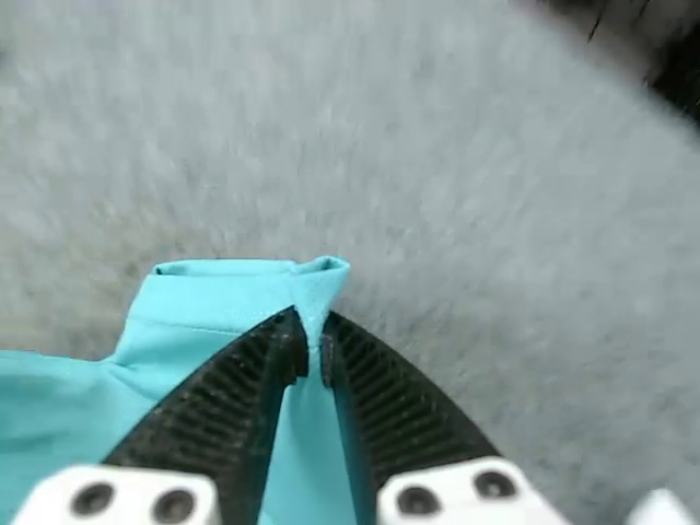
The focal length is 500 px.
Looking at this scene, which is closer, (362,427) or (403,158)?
(362,427)

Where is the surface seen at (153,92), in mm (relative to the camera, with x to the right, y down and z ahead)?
(-112, -96, 292)

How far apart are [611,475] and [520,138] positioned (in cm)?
19.9

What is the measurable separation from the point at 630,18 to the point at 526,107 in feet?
3.905

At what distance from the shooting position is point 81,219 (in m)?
0.273

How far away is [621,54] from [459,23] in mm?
1132

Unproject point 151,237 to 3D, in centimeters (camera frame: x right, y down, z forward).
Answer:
(-10.6, -1.0, 27.4)

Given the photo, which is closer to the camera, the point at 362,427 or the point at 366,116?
the point at 362,427

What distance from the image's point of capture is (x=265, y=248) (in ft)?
0.913

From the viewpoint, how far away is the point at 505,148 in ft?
1.000

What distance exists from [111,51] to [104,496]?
0.946ft

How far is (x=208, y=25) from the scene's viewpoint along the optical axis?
30.4 centimetres

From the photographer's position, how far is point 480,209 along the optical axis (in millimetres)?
295

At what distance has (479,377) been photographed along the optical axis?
0.275 meters

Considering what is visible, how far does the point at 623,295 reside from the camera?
0.961 ft

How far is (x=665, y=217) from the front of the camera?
306mm

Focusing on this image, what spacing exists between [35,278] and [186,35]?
165 mm

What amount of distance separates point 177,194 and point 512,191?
196 mm

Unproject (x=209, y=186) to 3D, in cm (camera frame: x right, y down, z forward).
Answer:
(-7.7, -3.9, 28.3)

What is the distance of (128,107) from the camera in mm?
288
